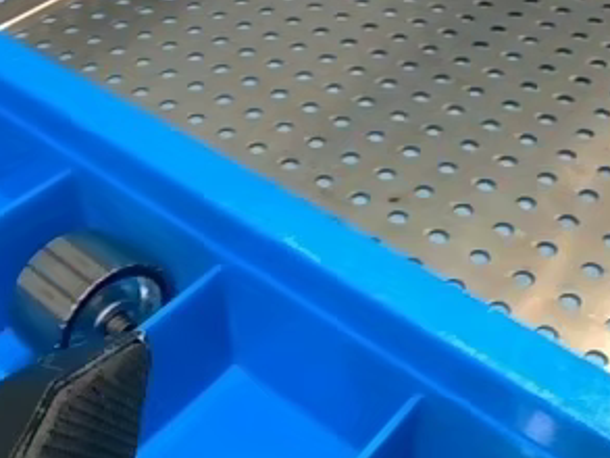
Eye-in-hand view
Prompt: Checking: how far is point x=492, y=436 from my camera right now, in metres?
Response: Roughly 0.150 m from the viewpoint.

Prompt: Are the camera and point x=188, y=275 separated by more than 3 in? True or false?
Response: True

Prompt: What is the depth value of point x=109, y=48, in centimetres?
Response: Its depth is about 33.7 cm.

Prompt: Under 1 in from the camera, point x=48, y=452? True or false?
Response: False

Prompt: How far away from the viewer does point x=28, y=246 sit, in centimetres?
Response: Close to 21.5 cm.

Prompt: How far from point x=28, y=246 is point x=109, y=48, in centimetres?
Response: Approximately 14.5 cm.

